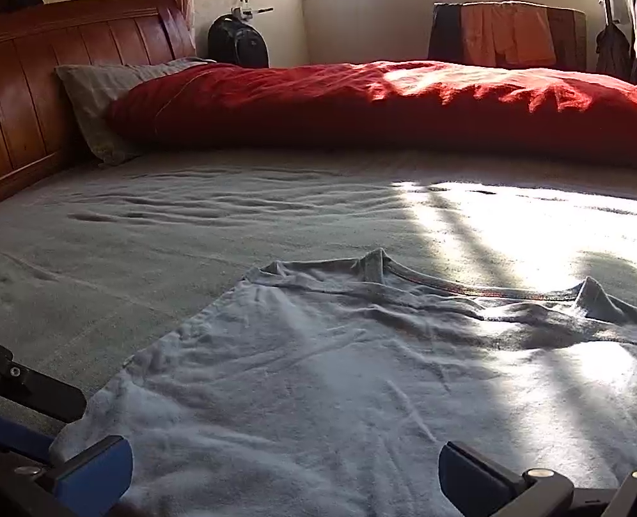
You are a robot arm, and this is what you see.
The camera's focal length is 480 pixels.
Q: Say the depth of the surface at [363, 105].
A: 0.882 meters
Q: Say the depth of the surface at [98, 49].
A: 1.379 meters
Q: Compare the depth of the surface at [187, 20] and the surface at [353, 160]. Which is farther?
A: the surface at [187, 20]
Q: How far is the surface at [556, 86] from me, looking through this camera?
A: 0.769 meters
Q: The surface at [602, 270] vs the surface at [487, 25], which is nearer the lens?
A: the surface at [602, 270]
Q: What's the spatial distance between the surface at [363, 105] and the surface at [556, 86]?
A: 0.371 meters
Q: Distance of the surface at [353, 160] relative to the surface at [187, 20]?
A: 1.346 meters
